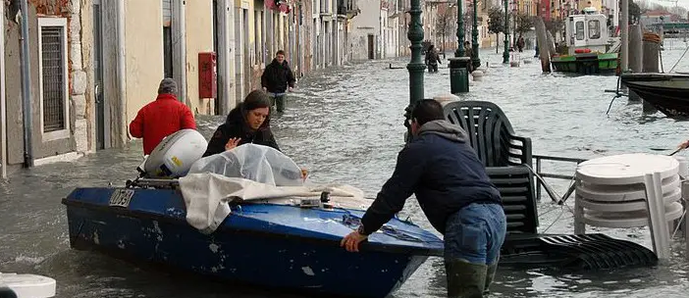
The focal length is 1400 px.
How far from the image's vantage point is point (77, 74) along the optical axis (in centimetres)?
1727

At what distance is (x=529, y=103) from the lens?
33.8 m

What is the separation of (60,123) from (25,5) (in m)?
2.11

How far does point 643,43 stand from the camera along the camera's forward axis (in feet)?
101

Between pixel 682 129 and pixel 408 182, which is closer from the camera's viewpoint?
pixel 408 182

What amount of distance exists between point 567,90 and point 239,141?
1262 inches

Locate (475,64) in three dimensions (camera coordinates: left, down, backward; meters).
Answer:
(-4.51, -2.92, -48.02)

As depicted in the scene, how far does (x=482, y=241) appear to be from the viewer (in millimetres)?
7292

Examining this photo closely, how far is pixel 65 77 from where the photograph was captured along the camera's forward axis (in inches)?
663

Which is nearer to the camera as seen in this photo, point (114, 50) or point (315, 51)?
point (114, 50)

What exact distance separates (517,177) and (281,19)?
32.3 m

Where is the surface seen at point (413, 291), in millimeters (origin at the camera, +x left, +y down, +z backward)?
(-448, 925, -9056)

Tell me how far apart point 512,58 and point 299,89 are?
3288 cm

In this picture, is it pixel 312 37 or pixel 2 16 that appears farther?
pixel 312 37

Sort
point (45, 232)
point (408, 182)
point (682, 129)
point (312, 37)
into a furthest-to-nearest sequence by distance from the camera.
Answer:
point (312, 37)
point (682, 129)
point (45, 232)
point (408, 182)

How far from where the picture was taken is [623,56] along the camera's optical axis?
99.8 feet

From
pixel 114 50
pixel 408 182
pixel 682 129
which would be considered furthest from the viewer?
pixel 682 129

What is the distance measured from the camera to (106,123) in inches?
746

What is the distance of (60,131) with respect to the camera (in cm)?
1679

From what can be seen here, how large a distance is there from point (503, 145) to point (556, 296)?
265 centimetres

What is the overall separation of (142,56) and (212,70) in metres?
4.30

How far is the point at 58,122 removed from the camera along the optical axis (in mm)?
16912

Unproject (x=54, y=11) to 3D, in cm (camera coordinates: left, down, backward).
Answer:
(344, -164, -1651)
